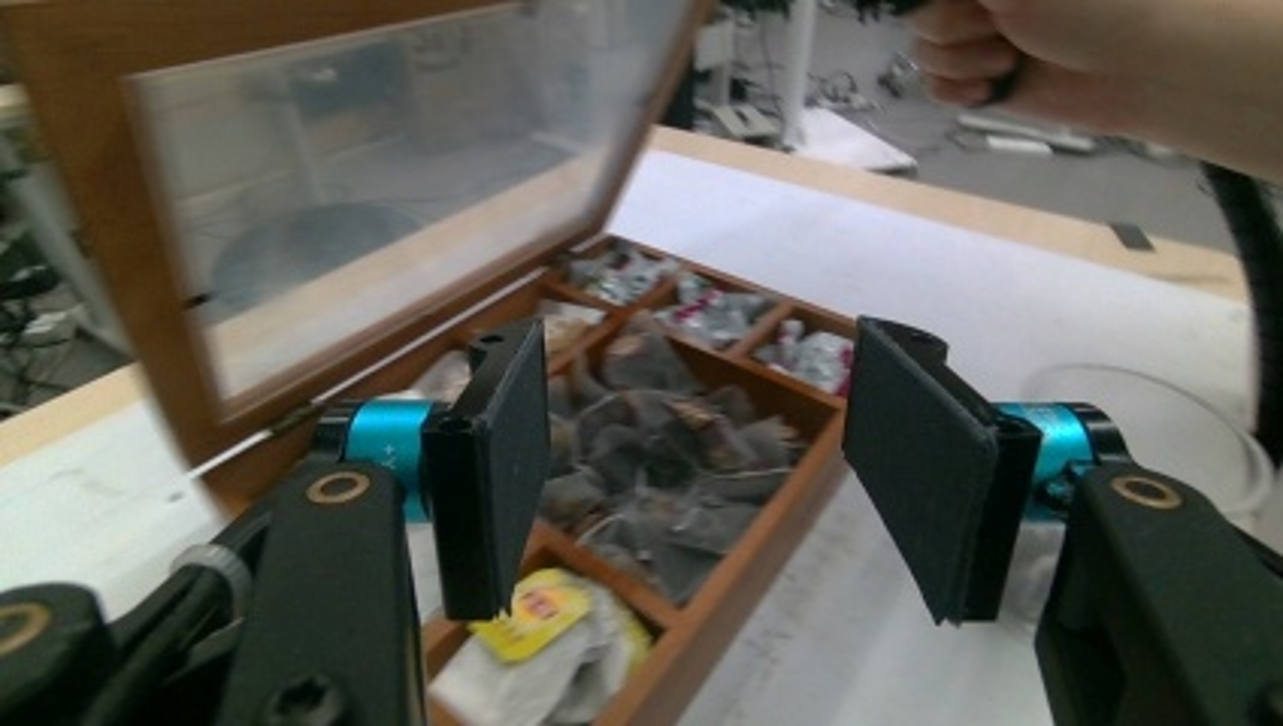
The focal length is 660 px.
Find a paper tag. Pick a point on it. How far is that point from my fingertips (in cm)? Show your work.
Where the fingertips would meet: at (701, 399), depth ≈ 11.2 cm
Paper tag: at (549, 600), depth ≈ 21.2 cm
Ahead = object depth − fingertip depth = 21.2 − 11.2 = 10.0 cm
Right of the fingertips ≈ -4.0 cm
Down from the fingertips ≈ 7.1 cm
Distance = √(ahead² + right² + down²) = √(10.0² + (-4.0)² + 7.1²) = 12.9 cm
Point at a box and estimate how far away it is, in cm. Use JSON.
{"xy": [346, 161], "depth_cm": 20.6}
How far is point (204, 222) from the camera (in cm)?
18.0
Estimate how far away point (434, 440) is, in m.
0.08
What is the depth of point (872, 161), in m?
2.34
